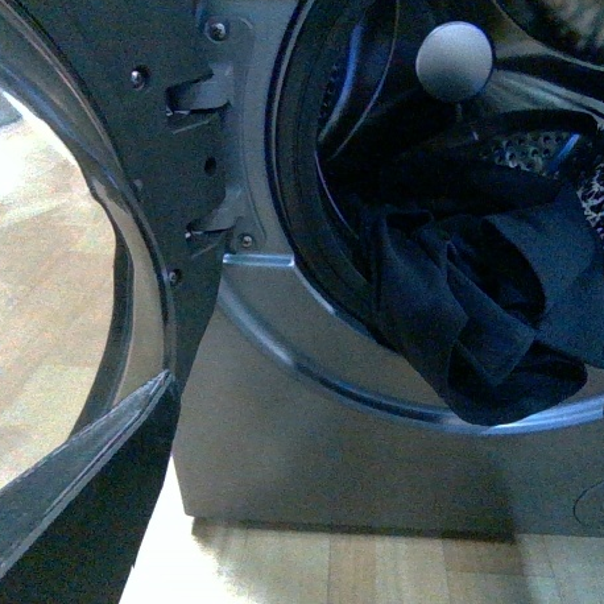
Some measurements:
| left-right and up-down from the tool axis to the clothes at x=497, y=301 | right: 11.5 cm, down: 14.4 cm |
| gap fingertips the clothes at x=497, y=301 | 33.3 cm |
